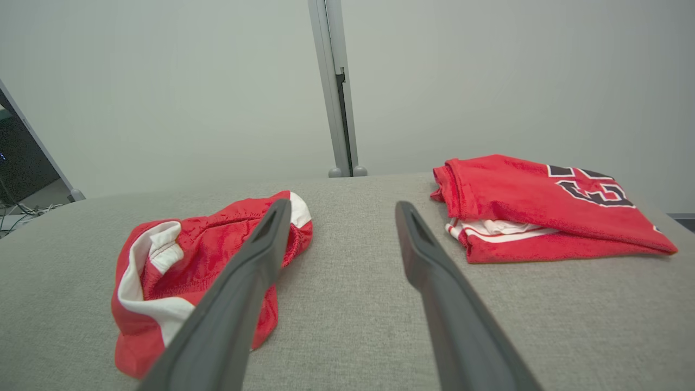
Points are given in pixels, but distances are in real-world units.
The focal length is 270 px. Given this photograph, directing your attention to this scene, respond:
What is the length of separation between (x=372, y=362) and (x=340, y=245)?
125mm

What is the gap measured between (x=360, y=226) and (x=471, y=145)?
489 mm

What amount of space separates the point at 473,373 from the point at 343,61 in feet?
2.144

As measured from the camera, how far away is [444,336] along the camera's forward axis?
0.207 ft

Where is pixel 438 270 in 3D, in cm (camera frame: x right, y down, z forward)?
(2.7, 2.3, 7.6)

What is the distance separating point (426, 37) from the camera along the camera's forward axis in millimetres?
560

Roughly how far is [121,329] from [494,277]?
11.85 inches

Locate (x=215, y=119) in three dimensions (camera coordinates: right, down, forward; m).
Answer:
(-0.359, -0.197, 0.718)

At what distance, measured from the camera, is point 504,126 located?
633 mm

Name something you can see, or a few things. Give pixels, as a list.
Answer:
- garment (201, 254)

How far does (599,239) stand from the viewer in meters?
0.247

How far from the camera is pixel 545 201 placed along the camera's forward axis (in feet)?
0.896

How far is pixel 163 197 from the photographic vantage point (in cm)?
48.5

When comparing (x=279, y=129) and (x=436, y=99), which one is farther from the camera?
(x=279, y=129)

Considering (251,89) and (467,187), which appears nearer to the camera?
(467,187)

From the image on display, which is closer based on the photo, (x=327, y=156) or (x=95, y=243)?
(x=95, y=243)

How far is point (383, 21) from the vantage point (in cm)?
55.5

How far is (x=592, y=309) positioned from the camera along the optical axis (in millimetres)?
202
